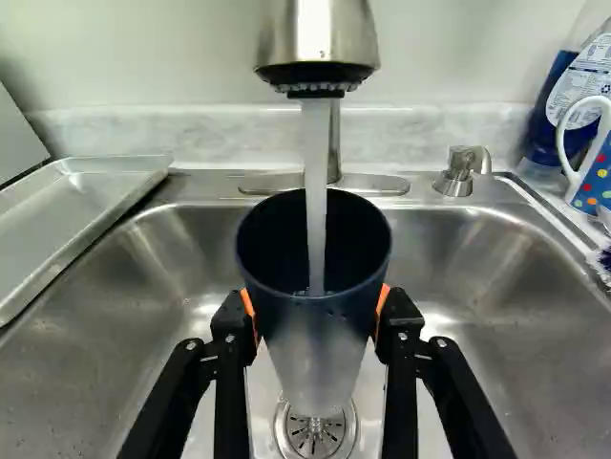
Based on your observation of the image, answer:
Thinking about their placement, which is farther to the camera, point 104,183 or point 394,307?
point 104,183

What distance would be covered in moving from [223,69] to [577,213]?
21.29 inches

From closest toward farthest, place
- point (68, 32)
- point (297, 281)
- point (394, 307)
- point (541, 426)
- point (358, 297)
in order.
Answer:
point (358, 297), point (394, 307), point (297, 281), point (541, 426), point (68, 32)

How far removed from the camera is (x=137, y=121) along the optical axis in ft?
1.250

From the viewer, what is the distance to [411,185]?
1.138ft

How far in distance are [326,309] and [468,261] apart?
332mm

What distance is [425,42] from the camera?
0.317m

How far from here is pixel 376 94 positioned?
361mm

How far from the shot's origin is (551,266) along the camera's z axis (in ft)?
0.816

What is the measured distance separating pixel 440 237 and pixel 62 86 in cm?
66.8

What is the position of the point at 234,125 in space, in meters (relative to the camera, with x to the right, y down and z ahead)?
(-0.133, -0.186, 0.378)

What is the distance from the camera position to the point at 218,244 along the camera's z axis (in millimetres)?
367

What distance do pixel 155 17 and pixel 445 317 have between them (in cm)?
63.6

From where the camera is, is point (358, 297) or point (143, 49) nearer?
point (358, 297)

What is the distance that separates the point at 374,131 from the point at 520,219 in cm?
23.7

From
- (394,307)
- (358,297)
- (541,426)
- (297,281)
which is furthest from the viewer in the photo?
(541,426)

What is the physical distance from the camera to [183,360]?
111 mm

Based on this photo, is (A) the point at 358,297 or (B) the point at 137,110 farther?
(B) the point at 137,110

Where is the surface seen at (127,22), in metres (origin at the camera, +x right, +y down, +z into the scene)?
(-0.269, -0.310, 0.315)

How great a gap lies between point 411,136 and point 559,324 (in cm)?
30.8

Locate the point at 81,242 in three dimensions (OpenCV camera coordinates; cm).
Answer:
(-24.6, 0.5, 23.8)

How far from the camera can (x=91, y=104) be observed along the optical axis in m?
0.392

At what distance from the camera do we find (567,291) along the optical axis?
230 mm
